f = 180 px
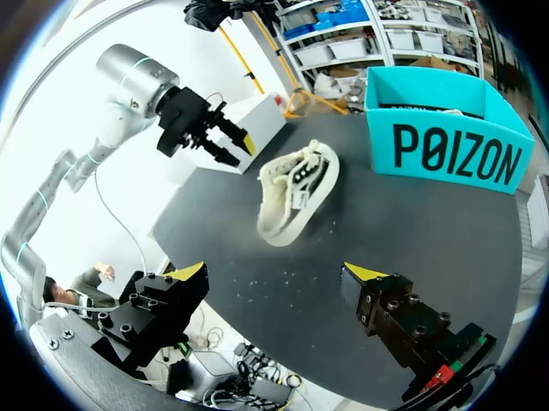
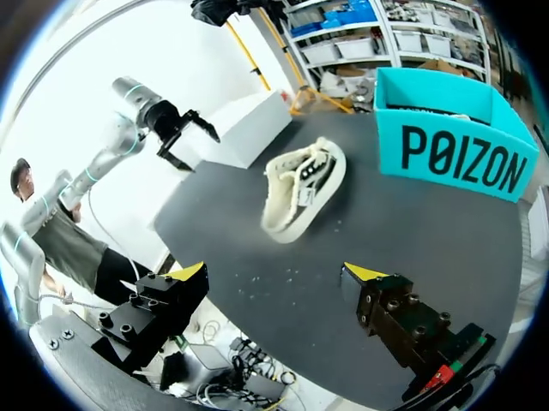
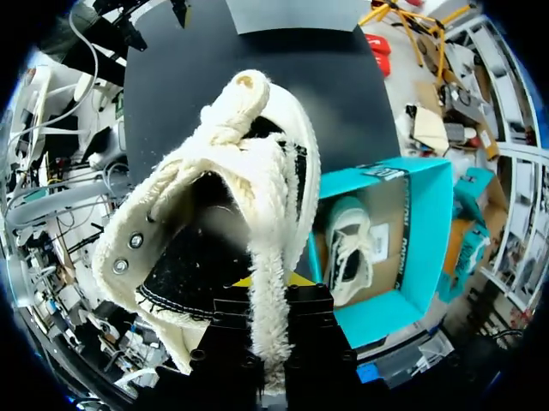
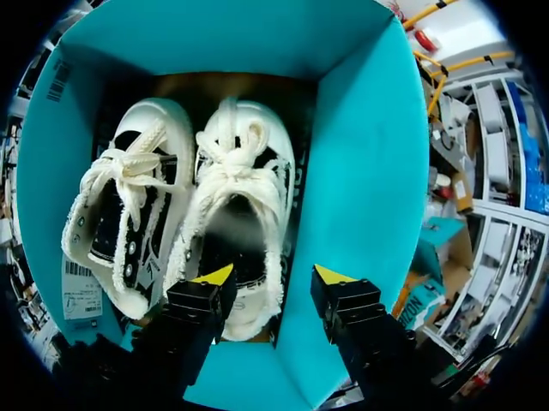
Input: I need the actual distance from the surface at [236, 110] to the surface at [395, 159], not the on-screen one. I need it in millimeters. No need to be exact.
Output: 123 mm
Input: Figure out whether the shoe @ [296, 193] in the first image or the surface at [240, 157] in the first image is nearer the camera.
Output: the shoe @ [296, 193] in the first image
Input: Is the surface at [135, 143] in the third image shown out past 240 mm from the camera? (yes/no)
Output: yes
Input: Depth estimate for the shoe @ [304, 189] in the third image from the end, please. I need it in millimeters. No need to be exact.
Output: 320 mm
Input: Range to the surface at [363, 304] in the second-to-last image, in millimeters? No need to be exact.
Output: 432 mm
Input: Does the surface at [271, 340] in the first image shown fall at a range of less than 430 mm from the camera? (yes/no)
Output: yes
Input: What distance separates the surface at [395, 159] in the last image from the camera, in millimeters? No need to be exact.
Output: 81 mm
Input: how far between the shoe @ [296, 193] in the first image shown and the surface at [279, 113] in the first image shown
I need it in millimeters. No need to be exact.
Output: 449 mm
